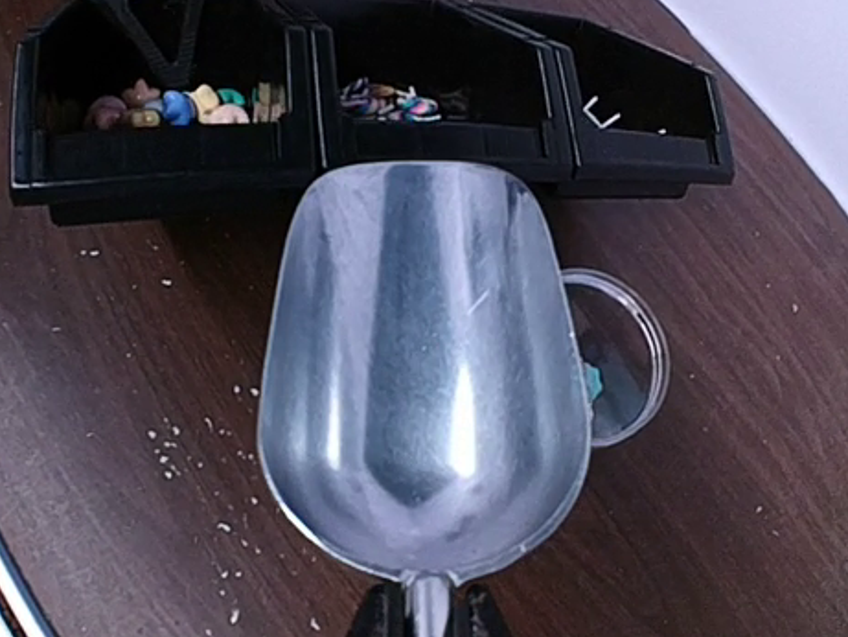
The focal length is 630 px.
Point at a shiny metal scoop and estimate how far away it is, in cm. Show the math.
Location: (424, 409)
Opposite edges: (260, 441), (589, 441)
Size in the image = 589 - 260 = 329 px
True size: about 5.9 cm
Distance = focal length * true size / size in the image = 630 * 5.9 / 329 = 11.3 cm
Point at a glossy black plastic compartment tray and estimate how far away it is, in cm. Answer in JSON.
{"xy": [436, 48], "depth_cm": 38.9}
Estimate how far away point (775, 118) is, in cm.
55.4
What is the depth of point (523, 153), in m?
0.276
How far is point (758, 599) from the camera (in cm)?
33.6
